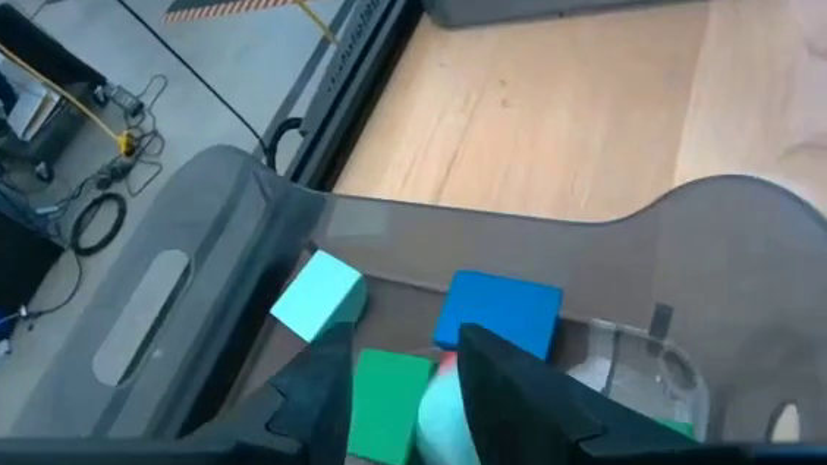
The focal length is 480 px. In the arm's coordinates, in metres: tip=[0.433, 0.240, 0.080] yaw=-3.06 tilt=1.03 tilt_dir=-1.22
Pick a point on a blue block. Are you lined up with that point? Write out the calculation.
Blue block: at (500, 311)
Going straight down, the gripper lands at: (461, 421)
Error right in the picture ~ 0.019 m
Error up in the picture ~ 0.034 m
Picture right, in the arm's axes = (cos(yaw), sin(yaw)) = (cos(-3.06), sin(-3.06)) = (-0.997, -0.082)
Picture up, in the arm's axes = (-sin(yaw), cos(yaw)) = (0.082, -0.997)
Move = error right * picture right + error up * picture up = 0.019 * (-0.997, -0.082) + 0.034 * (0.082, -0.997) = (-0.016, -0.035) m
New position = tip + move = (0.433, 0.240) + (-0.016, -0.035) = (0.417, 0.205) m
Length of the move = sqrt((-0.016)**2 + (-0.035)**2) = 0.038 m
Lined up (within 0.02 m)? 0.038 >= 0.02, so no
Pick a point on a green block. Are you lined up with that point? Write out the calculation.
Green block: at (386, 407)
Going straight down, the gripper lands at: (461, 421)
Error right in the picture ~ -0.025 m
Error up in the picture ~ 0.008 m
Picture right, in the arm's axes = (cos(yaw), sin(yaw)) = (cos(-3.06), sin(-3.06)) = (-0.997, -0.082)
Picture up, in the arm's axes = (-sin(yaw), cos(yaw)) = (0.082, -0.997)
Move = error right * picture right + error up * picture up = -0.025 * (-0.997, -0.082) + 0.008 * (0.082, -0.997) = (0.026, -0.006) m
New position = tip + move = (0.433, 0.240) + (0.026, -0.006) = (0.459, 0.234) m
Length of the move = sqrt(0.026**2 + (-0.006)**2) = 0.027 m
Lined up (within 0.02 m)? 0.027 >= 0.02, so no
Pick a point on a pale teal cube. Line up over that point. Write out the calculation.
Pale teal cube: at (317, 295)
Going straight down, the gripper lands at: (461, 421)
Error right in the picture ~ -0.054 m
Error up in the picture ~ 0.061 m
Picture right, in the arm's axes = (cos(yaw), sin(yaw)) = (cos(-3.06), sin(-3.06)) = (-0.997, -0.082)
Picture up, in the arm's axes = (-sin(yaw), cos(yaw)) = (0.082, -0.997)
Move = error right * picture right + error up * picture up = -0.054 * (-0.997, -0.082) + 0.061 * (0.082, -0.997) = (0.059, -0.056) m
New position = tip + move = (0.433, 0.240) + (0.059, -0.056) = (0.492, 0.184) m
Length of the move = sqrt(0.059**2 + (-0.056)**2) = 0.081 m
Already lined up (within 0.02 m)? 0.081 >= 0.02, so no
